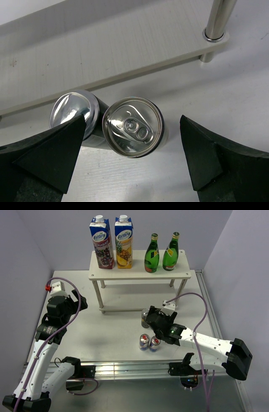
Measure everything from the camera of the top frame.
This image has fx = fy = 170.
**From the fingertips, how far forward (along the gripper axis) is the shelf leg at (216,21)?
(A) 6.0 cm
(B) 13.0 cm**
B

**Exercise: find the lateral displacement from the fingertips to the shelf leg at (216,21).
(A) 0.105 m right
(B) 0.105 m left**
A

